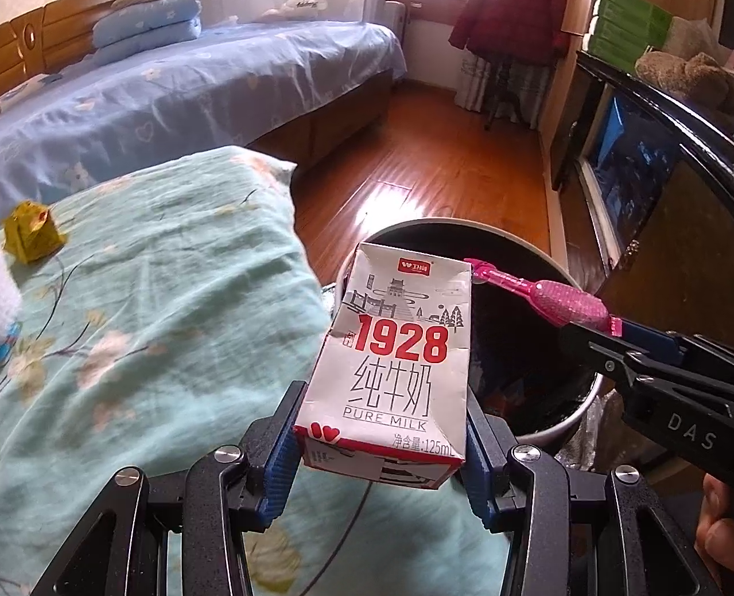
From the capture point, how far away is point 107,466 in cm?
12.1

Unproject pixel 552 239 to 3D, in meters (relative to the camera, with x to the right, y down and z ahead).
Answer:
(0.621, -0.197, 1.065)

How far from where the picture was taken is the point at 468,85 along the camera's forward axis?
75.26 inches

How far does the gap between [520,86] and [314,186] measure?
5.314ft

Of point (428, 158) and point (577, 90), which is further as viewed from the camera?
point (428, 158)

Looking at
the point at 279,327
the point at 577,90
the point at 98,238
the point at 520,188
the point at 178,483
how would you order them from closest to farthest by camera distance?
the point at 178,483 < the point at 279,327 < the point at 98,238 < the point at 577,90 < the point at 520,188

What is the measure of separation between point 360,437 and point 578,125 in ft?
3.85

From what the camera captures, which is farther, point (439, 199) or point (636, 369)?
point (439, 199)

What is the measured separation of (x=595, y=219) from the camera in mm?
687

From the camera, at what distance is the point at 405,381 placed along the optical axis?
10.2 cm

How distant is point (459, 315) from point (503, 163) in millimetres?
1627

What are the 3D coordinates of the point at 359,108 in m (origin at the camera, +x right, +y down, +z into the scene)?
(-0.034, -0.765, 1.291)

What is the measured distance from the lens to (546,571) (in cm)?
4.1

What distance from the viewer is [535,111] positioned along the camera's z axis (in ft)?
6.04

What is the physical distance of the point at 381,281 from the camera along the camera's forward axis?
0.425 ft

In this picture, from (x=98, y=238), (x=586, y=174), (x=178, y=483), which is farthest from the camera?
(x=586, y=174)

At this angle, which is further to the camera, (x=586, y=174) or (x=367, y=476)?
(x=586, y=174)

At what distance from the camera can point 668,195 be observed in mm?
351

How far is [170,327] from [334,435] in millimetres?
134

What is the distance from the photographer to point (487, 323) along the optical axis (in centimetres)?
30.2

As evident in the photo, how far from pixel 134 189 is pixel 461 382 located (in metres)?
0.33

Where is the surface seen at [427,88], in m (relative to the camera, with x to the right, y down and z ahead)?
(0.424, -1.489, 2.182)

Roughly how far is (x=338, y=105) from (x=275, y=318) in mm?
1143
